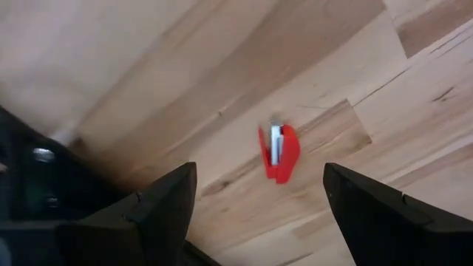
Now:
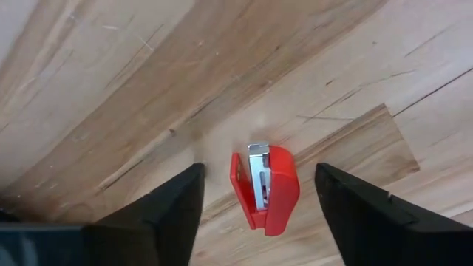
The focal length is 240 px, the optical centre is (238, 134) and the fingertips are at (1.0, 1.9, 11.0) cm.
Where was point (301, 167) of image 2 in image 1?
[300, 137]
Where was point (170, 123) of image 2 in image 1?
[220, 107]
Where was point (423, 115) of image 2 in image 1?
[370, 106]
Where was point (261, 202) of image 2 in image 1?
[276, 159]
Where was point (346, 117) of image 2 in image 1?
[325, 107]
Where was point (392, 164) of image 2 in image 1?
[355, 138]
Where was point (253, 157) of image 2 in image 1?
[274, 127]
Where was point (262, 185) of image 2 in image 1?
[277, 148]
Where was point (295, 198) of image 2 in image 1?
[296, 157]
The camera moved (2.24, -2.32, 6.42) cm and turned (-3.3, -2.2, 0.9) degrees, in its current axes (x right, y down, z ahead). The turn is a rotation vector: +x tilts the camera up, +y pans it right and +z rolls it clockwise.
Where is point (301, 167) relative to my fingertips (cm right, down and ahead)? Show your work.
Same point in image 1: (300, 137)
Lens distortion: small
Without the rotation = (300, 137) rotated by (3.3, 2.2, -0.9) degrees = (310, 122)
Shift in y = 122 - 167 = -45 px
Pixels from centre = 122 - 134 = -12 px
Depth = (focal length * move down - pixels from centre * move ahead) / shift = (240 * (-2.32) - (-12) * 6.42) / (-45) = (-556.8 - (-77.04)) / (-45) = -479.76 / (-45) = 10.7 cm
Right of the camera = (x - centre x) * depth / focal length = (301 - 238) * 10.7 / 240 = 2.8 cm
Down from the camera = (y - centre y) * depth / focal length = (167 - 134) * 10.7 / 240 = 1.5 cm
From the fingertips = (right, down, depth) - fingertips = (2.8, 1.5, 10.7) - (1.0, 1.9, 11.0) = (1.8, -0.4, -0.3) cm
If I closed now, would that point be between the fingertips? yes
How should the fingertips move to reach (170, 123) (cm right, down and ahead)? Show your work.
Same point in image 1: (220, 107)
Lens distortion: small
Without the rotation = (220, 107) rotated by (3.3, 2.2, -0.9) degrees = (229, 93)
Shift in x = 229 - 170 = 59 px
Pixels from centre = 229 - 238 = -9 px
Depth = (focal length * move right - pixels from centre * move ahead) / shift = (240 * 2.24 - (-9) * 6.42) / 59 = (537.6 - (-57.78)) / 59 = 595.38 / 59 = 10.1 cm
Right of the camera = (x - centre x) * depth / focal length = (170 - 238) * 10.1 / 240 = -2.9 cm
Down from the camera = (y - centre y) * depth / focal length = (123 - 134) * 10.1 / 240 = -0.5 cm
From the fingertips = (right, down, depth) - fingertips = (-2.9, -0.5, 10.1) - (1.0, 1.9, 11.0) = (-3.9, -2.4, -0.9) cm
If I closed now, would that point be between the fingertips? no
